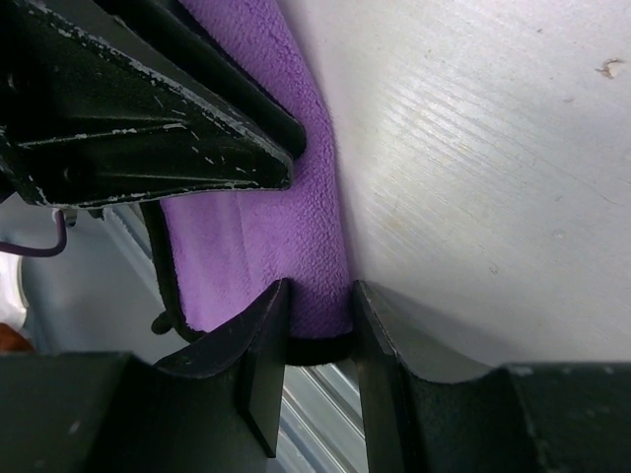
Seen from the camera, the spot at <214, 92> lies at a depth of 127 mm.
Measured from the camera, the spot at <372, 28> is 121 mm away.
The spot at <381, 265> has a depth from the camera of 142 mm.
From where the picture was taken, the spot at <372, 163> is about 134 mm away.
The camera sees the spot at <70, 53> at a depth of 100 mm.
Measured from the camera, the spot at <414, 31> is 113 mm away.
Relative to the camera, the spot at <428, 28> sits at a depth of 110 mm.
